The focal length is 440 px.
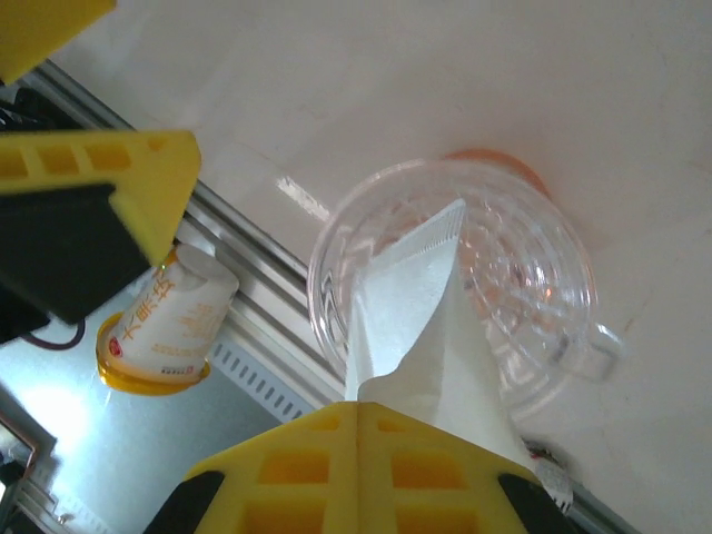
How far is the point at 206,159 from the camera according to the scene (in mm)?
369

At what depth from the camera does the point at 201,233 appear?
1.285 ft

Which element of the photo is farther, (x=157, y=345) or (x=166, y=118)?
(x=166, y=118)

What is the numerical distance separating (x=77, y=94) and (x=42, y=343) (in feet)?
0.950

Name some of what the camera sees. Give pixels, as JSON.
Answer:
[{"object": "filter", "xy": [414, 305]}]

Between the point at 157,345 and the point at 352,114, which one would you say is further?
the point at 157,345

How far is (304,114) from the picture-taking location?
1.082 feet

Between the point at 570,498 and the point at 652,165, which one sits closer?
the point at 652,165

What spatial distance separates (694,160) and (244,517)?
0.311 meters

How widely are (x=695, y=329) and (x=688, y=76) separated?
15.7 centimetres

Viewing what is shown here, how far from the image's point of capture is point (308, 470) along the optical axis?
7.2 centimetres

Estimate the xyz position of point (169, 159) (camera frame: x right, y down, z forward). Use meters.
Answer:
(-0.054, -0.031, 0.126)

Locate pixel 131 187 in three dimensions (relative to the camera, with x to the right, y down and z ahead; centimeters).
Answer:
(-5.9, -2.1, 11.5)

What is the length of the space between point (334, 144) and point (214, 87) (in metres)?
0.112

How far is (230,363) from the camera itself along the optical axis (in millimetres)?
424

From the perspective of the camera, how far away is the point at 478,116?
0.290 meters

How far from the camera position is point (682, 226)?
268 mm

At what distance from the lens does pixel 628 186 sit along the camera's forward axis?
0.893 ft
